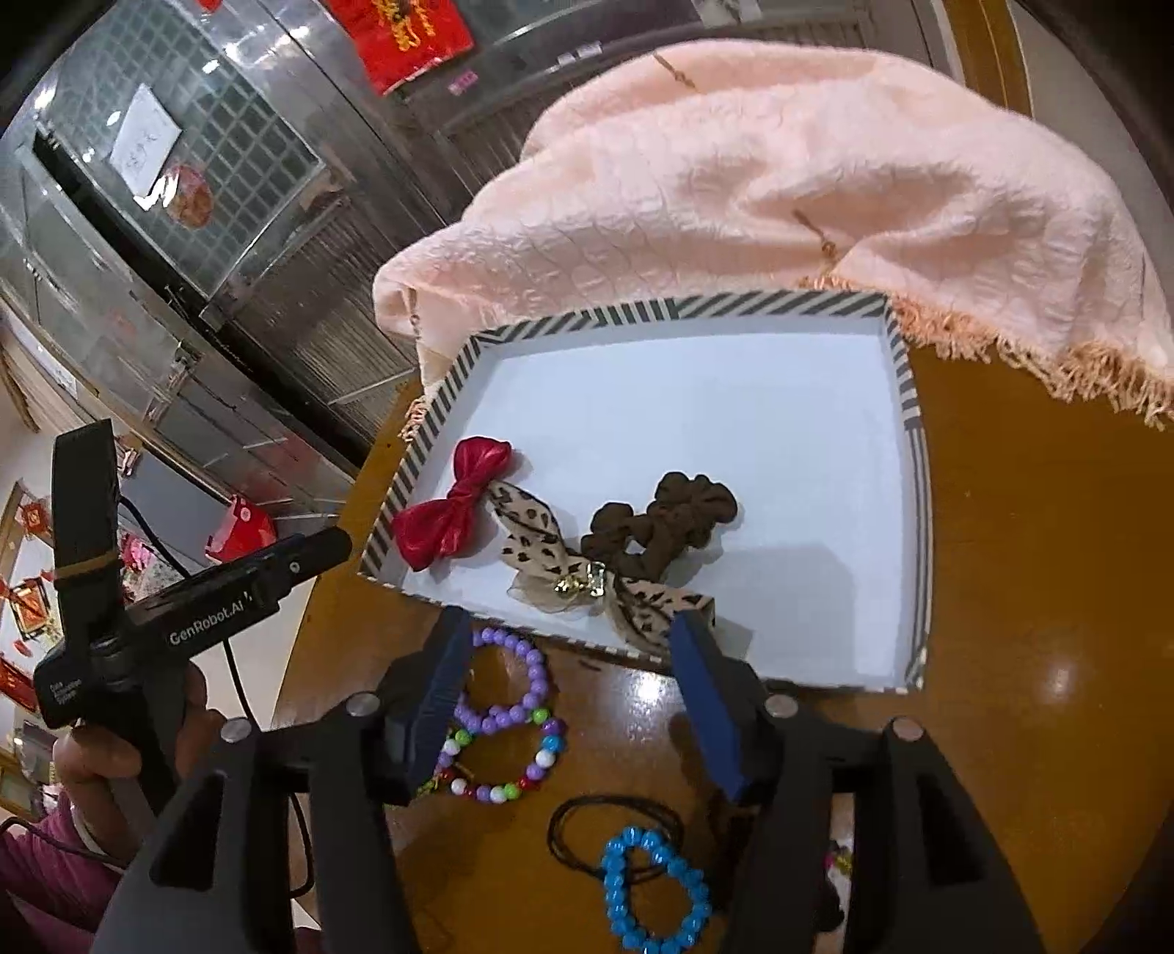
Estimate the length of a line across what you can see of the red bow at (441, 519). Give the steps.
Actual size ≈ 10.7 cm
Edges: (405, 561), (508, 443)
Size in the image = sqrt((508 - 405)^2 + (561 - 443)^2) = 157 px
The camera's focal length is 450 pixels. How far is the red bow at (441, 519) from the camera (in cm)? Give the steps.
Distance from the camera = focal length * actual size / size in the image = 450 * 10.7 / 157 = 30.7 cm
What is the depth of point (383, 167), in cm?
53.2
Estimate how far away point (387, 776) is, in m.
0.064
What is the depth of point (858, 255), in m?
0.248
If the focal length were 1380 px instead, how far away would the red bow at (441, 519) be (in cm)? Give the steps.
Distance from the camera = focal length * actual size / size in the image = 1380 * 10.7 / 157 = 94.1 cm
